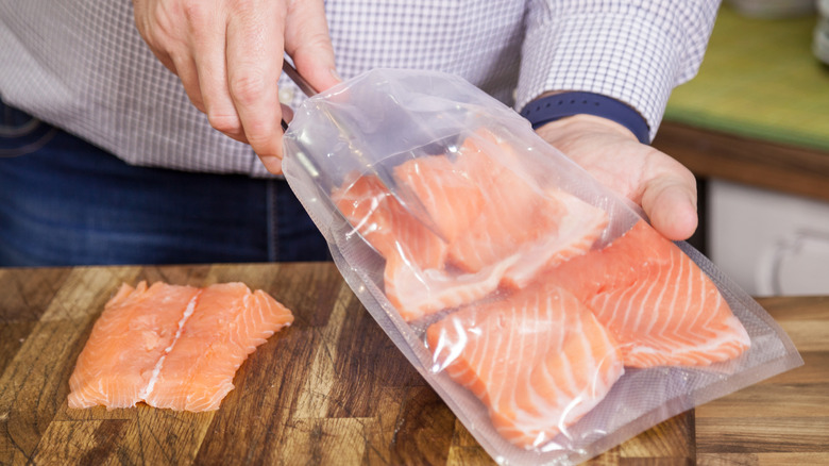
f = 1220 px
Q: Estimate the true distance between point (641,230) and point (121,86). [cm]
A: 33.3
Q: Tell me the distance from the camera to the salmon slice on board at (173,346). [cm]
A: 67.0
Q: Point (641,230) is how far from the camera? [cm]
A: 61.6
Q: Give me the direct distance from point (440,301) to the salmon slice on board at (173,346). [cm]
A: 16.6
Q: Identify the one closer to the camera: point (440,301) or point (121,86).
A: point (440,301)
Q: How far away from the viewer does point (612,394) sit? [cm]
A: 58.4
